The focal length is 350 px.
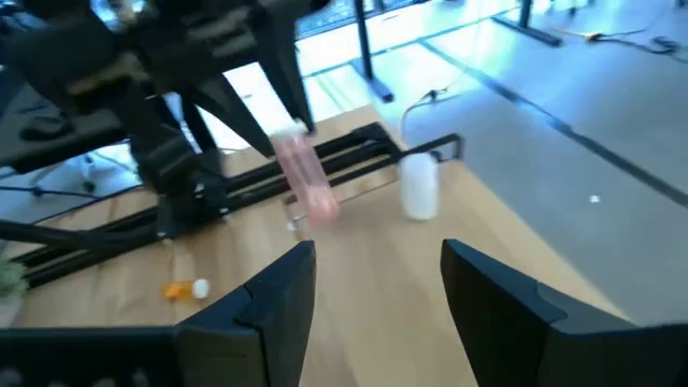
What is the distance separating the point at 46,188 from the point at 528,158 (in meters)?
2.903

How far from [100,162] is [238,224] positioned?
2.317 metres

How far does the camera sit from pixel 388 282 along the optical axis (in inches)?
11.85

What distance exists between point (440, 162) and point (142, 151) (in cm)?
41.2

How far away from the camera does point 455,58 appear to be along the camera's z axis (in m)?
2.646

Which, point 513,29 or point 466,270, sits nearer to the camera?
point 466,270

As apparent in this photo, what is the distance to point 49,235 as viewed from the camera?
51.7 cm

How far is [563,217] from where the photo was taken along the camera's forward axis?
1.479 metres

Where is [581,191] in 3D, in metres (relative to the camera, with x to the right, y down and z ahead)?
(1.039, -0.008, 1.561)

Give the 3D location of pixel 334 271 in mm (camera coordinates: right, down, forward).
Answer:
(-15, 71, 318)

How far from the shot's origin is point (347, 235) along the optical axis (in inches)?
13.56

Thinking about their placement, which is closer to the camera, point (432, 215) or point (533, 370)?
point (533, 370)

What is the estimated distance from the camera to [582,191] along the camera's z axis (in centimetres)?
156.1

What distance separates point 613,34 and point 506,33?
724mm

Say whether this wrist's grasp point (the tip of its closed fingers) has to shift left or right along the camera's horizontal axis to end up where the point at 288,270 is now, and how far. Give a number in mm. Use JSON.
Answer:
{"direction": "left", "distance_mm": 25}

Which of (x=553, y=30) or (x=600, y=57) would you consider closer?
(x=600, y=57)

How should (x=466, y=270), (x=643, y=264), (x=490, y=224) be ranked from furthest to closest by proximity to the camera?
(x=643, y=264), (x=490, y=224), (x=466, y=270)

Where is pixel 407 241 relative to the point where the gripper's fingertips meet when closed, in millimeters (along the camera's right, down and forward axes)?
(43, 27, 220)

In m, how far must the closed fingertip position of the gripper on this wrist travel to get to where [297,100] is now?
0.153

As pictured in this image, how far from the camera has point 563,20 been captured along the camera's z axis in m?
2.775

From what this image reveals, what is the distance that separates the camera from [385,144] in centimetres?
65.1

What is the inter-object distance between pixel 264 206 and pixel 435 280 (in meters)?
0.390

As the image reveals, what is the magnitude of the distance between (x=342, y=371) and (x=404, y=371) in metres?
0.045

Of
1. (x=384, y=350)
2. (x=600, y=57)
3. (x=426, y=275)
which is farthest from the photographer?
(x=600, y=57)

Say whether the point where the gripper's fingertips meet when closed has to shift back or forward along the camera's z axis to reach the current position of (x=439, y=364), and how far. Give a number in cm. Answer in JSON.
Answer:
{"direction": "forward", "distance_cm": 13.8}

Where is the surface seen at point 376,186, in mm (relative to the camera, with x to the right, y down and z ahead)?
(28, -8, 389)

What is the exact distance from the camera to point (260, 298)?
68mm
